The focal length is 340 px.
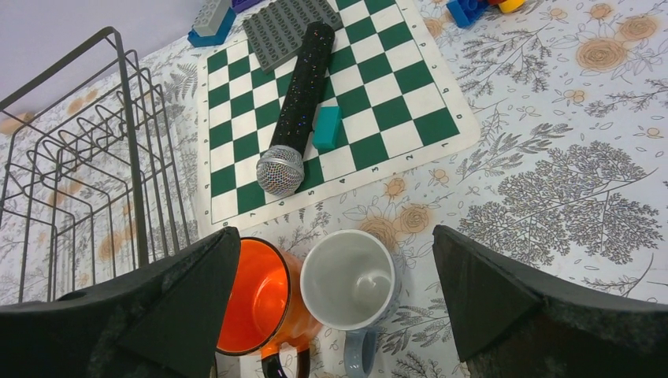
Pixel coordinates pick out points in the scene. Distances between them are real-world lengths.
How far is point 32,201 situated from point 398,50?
2.077 feet

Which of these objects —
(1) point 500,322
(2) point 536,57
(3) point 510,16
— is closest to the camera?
(1) point 500,322

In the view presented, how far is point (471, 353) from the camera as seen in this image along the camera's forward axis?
0.107m

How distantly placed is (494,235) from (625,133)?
14.2 cm

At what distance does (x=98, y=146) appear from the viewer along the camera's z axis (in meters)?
0.536

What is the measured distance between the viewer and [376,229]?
0.334 metres

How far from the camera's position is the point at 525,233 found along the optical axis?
28.6 centimetres

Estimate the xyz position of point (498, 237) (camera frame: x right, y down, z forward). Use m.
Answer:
(0.139, 0.038, 0.292)

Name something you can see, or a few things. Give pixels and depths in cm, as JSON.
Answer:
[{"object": "grey cup", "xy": [351, 279], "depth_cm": 31.0}, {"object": "orange mug", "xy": [260, 295], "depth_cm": 34.0}]

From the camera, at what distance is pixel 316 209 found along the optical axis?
36.7cm

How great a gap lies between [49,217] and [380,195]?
20.93 inches

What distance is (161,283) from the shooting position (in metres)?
0.085

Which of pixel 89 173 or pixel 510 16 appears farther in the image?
pixel 89 173

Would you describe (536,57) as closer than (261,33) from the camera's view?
Yes

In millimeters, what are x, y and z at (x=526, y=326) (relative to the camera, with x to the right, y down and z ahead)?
(42, 30, 76)

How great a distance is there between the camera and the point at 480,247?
0.368ft

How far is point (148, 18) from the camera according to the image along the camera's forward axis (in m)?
0.571

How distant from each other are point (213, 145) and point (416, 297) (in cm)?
32.9
